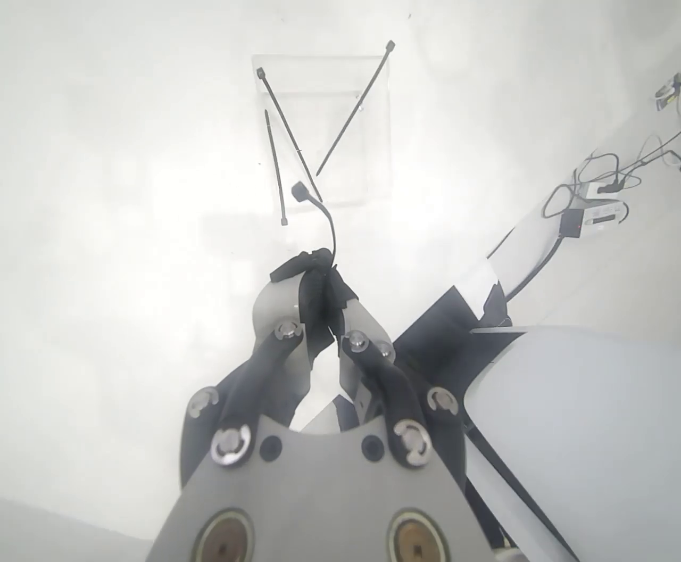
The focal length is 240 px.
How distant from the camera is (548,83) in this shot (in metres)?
0.240

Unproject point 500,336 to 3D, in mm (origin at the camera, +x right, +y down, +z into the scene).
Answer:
(229, 75, 315)

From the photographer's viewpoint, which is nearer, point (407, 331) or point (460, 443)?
point (460, 443)

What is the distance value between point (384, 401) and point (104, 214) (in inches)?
9.47

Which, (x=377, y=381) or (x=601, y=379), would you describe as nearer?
(x=377, y=381)

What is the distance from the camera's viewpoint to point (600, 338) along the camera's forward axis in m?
0.235

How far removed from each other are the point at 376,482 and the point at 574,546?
9.70 inches

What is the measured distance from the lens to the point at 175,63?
171mm

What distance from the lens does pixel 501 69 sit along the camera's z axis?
225 millimetres

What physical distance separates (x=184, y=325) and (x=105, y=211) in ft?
0.363

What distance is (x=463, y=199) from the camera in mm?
252

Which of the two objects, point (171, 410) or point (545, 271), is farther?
point (545, 271)

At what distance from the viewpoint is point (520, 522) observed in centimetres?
21.0

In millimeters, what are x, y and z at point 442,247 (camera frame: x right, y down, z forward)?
(127, -35, 262)

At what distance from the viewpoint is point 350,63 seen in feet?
0.640

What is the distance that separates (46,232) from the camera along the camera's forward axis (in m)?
0.181

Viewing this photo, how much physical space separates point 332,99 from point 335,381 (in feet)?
0.925

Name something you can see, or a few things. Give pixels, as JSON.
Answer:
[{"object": "clear flat tray", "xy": [386, 96]}, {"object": "black zip tie", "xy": [331, 228]}]
